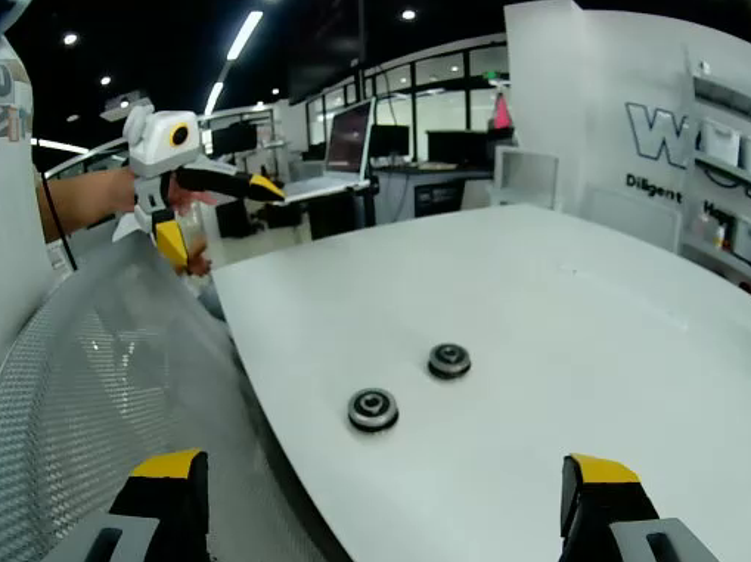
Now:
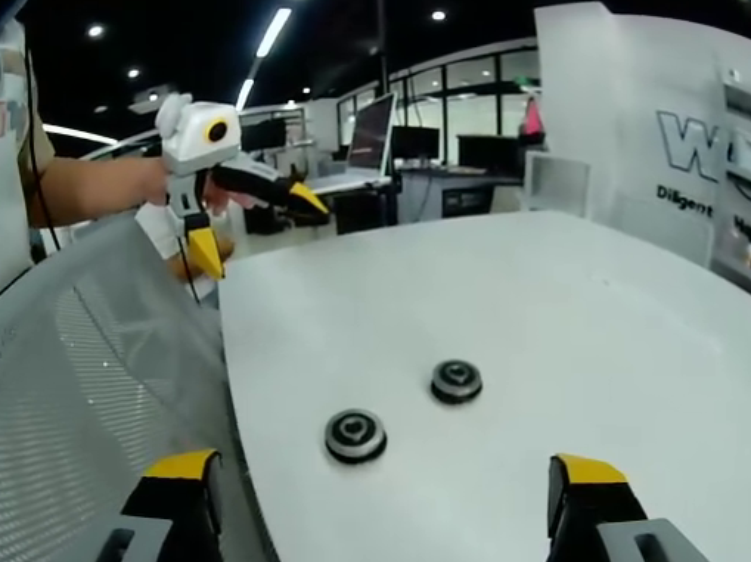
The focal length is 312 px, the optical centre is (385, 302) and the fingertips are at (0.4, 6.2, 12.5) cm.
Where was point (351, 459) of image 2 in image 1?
[371, 428]
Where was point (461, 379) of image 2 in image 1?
[453, 359]
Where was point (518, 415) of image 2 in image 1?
[504, 387]
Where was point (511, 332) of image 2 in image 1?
[492, 318]
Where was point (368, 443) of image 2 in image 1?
[384, 415]
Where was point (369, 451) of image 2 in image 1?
[385, 421]
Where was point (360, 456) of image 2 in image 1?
[378, 426]
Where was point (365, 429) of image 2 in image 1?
[381, 404]
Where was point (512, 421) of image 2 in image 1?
[500, 392]
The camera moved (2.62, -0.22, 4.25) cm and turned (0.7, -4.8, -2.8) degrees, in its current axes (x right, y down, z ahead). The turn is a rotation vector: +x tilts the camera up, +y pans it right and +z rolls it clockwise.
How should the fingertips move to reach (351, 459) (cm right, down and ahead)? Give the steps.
Same point in image 1: (371, 428)
Lens distortion: large, but it mostly cancels out here
Without the rotation = (371, 428) rotated by (-0.7, 4.8, 2.8) degrees = (391, 432)
Shift in x = 391 - 351 = 40 px
Pixels from centre = 391 - 385 = 6 px
Depth = (focal length * move right - pixels from centre * move ahead) / shift = (312 * 2.62 - 6 * 4.25) / 40 = (817.44 - 25.5) / 40 = 791.94 / 40 = 19.8 cm
Right of the camera ~ -2.3 cm
Down from the camera ~ 11.0 cm
From the fingertips = (right, down, depth) - fingertips = (-2.3, 11.0, 19.8) - (0.4, 6.2, 12.5) = (-2.7, 4.8, 7.3) cm
If I closed now, would that point be between the fingertips? no
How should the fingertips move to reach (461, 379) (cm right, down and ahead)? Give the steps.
Same point in image 1: (453, 359)
Lens distortion: small
Without the rotation = (453, 359) rotated by (-0.7, 4.8, 2.8) degrees = (478, 368)
Shift in x = 478 - 461 = 17 px
Pixels from centre = 478 - 385 = 93 px
Depth = (focal length * move right - pixels from centre * move ahead) / shift = (312 * 2.62 - 93 * 4.25) / 17 = (817.44 - 395.25) / 17 = 422.19 / 17 = 24.8 cm
Right of the camera ~ 6.3 cm
Down from the camera ~ 6.4 cm
From the fingertips = (right, down, depth) - fingertips = (6.3, 6.4, 24.8) - (0.4, 6.2, 12.5) = (5.9, 0.2, 12.3) cm
If I closed now, would that point be between the fingertips? no
